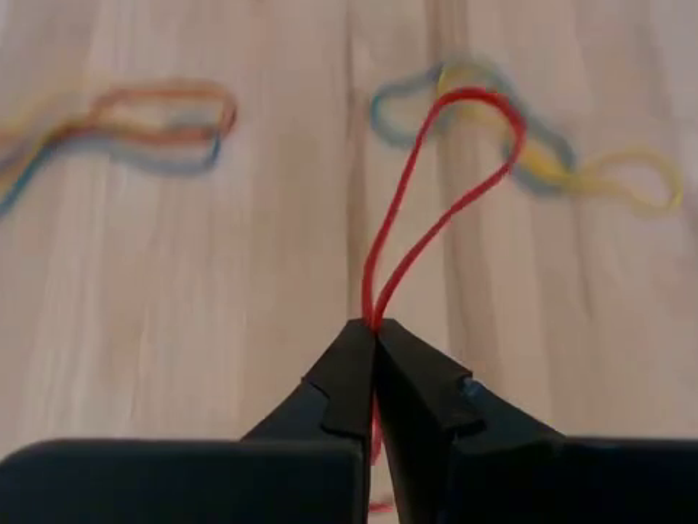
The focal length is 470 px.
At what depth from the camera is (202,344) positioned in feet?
0.68

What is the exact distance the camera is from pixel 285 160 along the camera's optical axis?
0.24m

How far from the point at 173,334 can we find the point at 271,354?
1.76 inches

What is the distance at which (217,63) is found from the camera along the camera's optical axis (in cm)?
25.4

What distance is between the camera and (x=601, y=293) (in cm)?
23.7

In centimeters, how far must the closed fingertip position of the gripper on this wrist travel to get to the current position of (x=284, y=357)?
10.8

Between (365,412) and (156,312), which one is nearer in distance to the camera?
(365,412)

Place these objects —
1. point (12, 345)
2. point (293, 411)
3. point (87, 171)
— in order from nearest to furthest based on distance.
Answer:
point (293, 411) < point (12, 345) < point (87, 171)

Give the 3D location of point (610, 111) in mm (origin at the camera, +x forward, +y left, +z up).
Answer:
(271, -146, 85)

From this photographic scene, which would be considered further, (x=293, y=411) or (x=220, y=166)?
(x=220, y=166)

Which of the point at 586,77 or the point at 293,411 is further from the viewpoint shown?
the point at 586,77

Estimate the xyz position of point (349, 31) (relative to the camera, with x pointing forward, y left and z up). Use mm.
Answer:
(270, 0, 132)

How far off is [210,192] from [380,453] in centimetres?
14.5

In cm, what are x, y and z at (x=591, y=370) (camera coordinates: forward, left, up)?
(22.4, -11.3, -5.1)

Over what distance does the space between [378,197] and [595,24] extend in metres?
0.18

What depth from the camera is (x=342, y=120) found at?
251mm

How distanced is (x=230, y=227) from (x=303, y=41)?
11.8 cm

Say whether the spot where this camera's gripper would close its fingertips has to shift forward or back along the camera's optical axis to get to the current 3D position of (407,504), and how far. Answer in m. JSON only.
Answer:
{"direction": "back", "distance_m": 0.033}

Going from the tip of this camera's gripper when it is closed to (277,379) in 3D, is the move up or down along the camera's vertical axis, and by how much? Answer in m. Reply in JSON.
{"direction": "down", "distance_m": 0.032}

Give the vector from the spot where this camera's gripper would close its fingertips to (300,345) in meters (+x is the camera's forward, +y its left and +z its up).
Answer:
(0.103, 0.027, -0.018)

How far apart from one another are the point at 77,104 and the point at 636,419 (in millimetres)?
313

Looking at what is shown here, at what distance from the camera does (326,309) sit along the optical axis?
0.22 meters

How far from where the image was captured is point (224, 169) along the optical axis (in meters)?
0.23

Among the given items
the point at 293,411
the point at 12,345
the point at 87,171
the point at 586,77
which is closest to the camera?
the point at 293,411

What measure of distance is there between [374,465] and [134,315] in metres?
0.12

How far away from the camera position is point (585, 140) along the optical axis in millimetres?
263

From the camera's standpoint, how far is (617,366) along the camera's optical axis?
226mm
